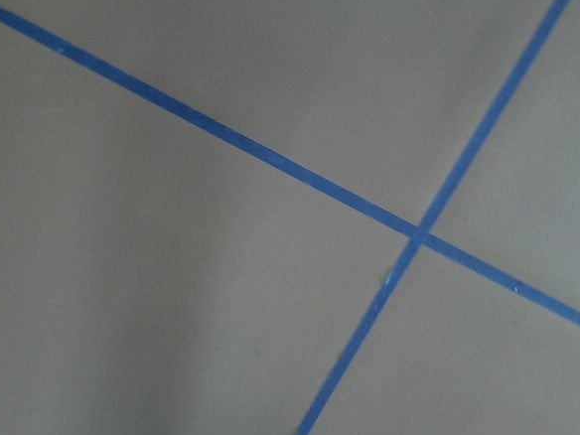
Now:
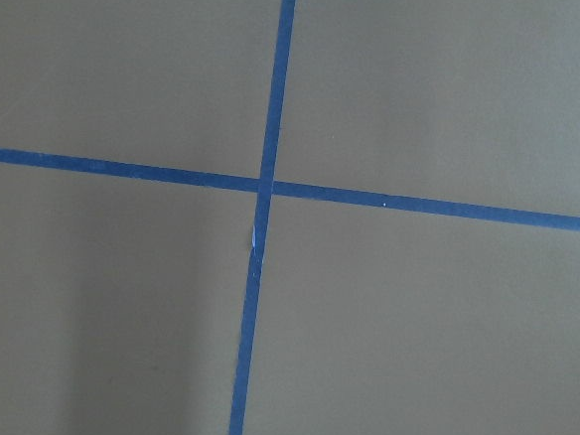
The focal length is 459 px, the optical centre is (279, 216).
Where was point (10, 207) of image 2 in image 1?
[183, 166]
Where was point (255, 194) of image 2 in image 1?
[407, 238]
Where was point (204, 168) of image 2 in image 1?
[372, 198]
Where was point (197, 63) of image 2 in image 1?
[407, 97]
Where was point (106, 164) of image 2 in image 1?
[286, 160]
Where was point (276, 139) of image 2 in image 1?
[448, 196]
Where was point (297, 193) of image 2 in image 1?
[444, 251]
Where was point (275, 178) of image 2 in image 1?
[431, 231]
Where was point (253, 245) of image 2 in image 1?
[386, 282]
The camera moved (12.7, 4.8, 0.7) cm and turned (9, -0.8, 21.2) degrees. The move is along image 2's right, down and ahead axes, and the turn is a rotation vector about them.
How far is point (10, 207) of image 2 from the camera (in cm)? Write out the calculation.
In image 1: (183, 166)
Lens distortion: small
With the camera's turn undone = (183, 166) rotated by (-9, 0.8, -21.2) degrees = (191, 274)
Shift in x = 191 - 10 = 181 px
Pixels from centre = 191 - 279 = -88 px
Depth = (focal length × move right - pixels from centre × move ahead) / shift = (459 × 12.7 - (-88) × 0.7) / 181 = (5829.3 - (-61.6)) / 181 = 5890.9 / 181 = 32.5 cm
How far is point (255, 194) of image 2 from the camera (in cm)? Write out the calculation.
In image 1: (407, 238)
Lens distortion: small
With the camera's turn undone = (407, 238) rotated by (-9, 0.8, -21.2) degrees = (428, 260)
Shift in x = 428 - 255 = 173 px
Pixels from centre = 428 - 279 = 149 px
Depth = (focal length × move right - pixels from centre × move ahead) / shift = (459 × 12.7 - 149 × 0.7) / 173 = (5829.3 - 104.3) / 173 = 5725 / 173 = 33.1 cm
